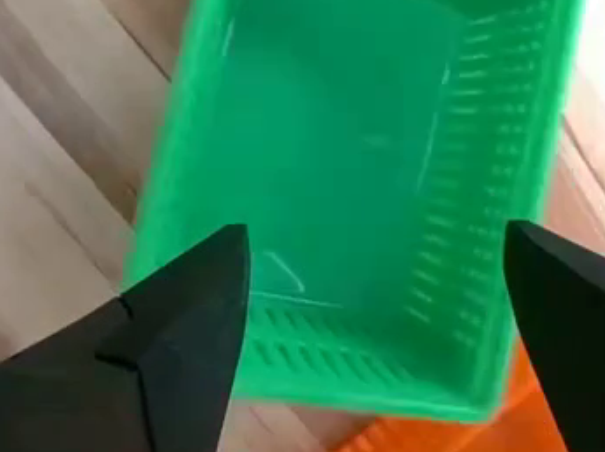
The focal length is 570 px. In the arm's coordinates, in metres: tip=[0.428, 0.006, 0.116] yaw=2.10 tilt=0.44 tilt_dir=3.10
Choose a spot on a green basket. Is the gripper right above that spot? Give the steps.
Green basket: pixel (362, 148)
Spot straight below the gripper: (283, 196)
Offset right in the picture: about 0.032 m
Offset up in the picture: about 0.019 m
Picture right, in the arm's axes = (cos(yaw), sin(yaw)) = (cos(2.10), sin(2.10)) = (-0.505, 0.863)
Picture up, in the arm's axes = (-sin(yaw), cos(yaw)) = (-0.863, -0.505)
Move = offset right * picture right + offset up * picture up = 0.032 * (-0.505, 0.863) + 0.019 * (-0.863, -0.505) = (-0.033, 0.018) m
Goal = tip + move = (0.428, 0.006) + (-0.033, 0.018) = (0.395, 0.024) m
Distance to move = sqrt((-0.033)^2 + 0.018^2) = 0.038 m
Lined up (within 0.02 m)? 0.038 >= 0.02, so no
